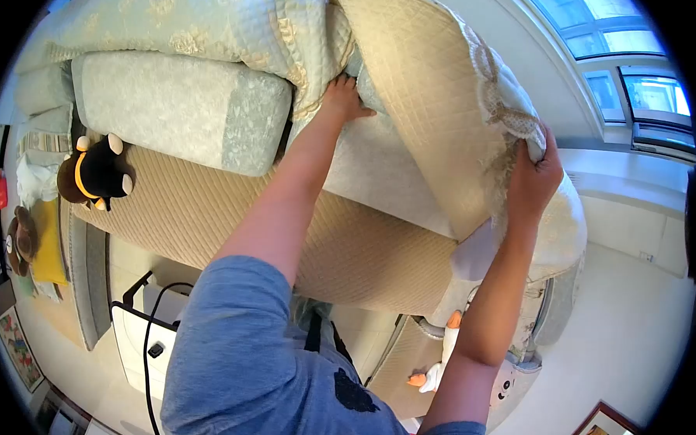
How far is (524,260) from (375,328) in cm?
156.1

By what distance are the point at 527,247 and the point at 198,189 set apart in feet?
2.976

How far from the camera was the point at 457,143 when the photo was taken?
1.110 ft

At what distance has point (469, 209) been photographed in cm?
45.2

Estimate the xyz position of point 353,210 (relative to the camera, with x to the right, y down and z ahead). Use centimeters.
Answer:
(2.0, -2.5, 89.7)

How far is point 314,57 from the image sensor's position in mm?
432

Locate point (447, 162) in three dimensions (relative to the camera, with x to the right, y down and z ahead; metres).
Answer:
(0.180, -0.099, 0.395)

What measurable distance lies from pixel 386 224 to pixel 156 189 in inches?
35.94

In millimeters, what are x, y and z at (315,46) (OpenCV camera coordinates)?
(-68, -370, 414)

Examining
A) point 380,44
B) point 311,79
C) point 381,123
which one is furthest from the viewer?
point 381,123

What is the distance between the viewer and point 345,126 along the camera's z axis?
22.72 inches

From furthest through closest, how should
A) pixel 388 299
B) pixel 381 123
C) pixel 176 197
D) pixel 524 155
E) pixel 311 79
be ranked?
pixel 388 299 > pixel 176 197 > pixel 381 123 > pixel 311 79 > pixel 524 155

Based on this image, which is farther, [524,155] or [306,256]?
[306,256]

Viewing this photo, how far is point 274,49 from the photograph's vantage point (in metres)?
0.405

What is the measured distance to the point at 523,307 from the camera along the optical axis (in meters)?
1.048

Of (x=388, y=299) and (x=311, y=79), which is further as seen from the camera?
(x=388, y=299)

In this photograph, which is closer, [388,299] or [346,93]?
[346,93]

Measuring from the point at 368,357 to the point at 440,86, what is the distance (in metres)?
1.840

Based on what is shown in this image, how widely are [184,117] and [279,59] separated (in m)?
0.302

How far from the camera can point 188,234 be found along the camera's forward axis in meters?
0.740

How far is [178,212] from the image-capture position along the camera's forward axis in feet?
2.325

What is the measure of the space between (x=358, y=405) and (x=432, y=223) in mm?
747

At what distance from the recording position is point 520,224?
227mm
